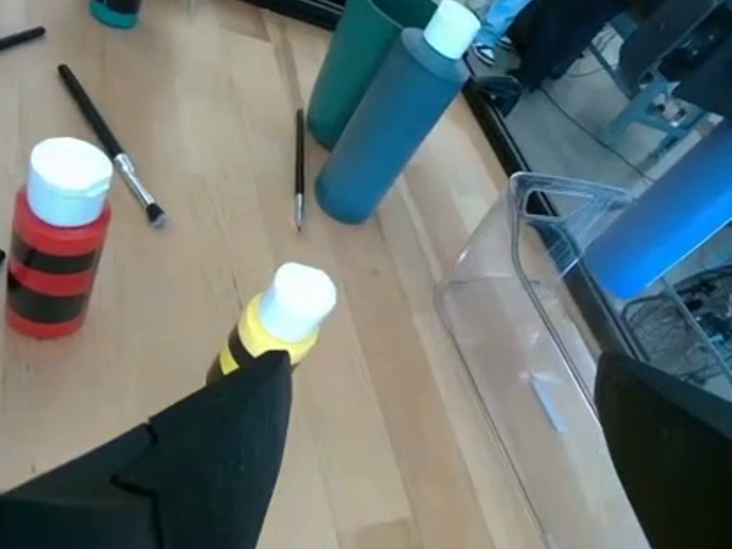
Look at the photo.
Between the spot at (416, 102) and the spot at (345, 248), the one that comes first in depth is the spot at (416, 102).
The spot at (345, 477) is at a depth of 30.0 cm.
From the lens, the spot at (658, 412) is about 8.3 cm away.
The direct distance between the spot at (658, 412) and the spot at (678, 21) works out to 26.2 cm.
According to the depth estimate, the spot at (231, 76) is 46.8 cm from the camera.
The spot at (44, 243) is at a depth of 22.6 cm.
